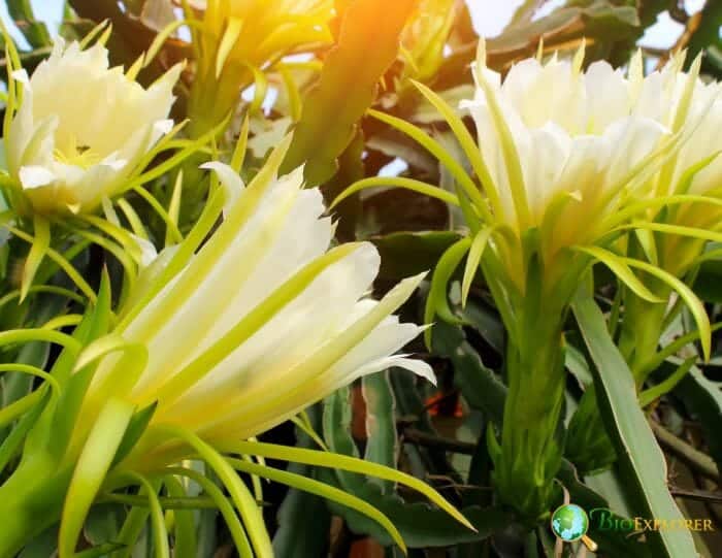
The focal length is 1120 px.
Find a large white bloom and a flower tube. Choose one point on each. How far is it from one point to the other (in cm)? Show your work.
Large white bloom: at (260, 318), depth: about 49.7 cm
Flower tube: at (545, 223), depth: about 65.0 cm
Difference across the image: about 15.9 cm
Depth difference = 65.0 - 49.7 = 15.3 cm
Distance = sqrt(difference across the image^2 + depth difference^2) = sqrt(15.9^2 + 15.3^2) = 22.1 cm
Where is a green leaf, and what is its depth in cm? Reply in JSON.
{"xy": [630, 431], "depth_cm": 64.1}
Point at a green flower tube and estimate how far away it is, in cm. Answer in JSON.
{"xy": [665, 236], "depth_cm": 71.5}
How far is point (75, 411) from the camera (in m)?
0.498
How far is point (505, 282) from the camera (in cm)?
68.9
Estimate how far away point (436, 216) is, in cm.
100.0
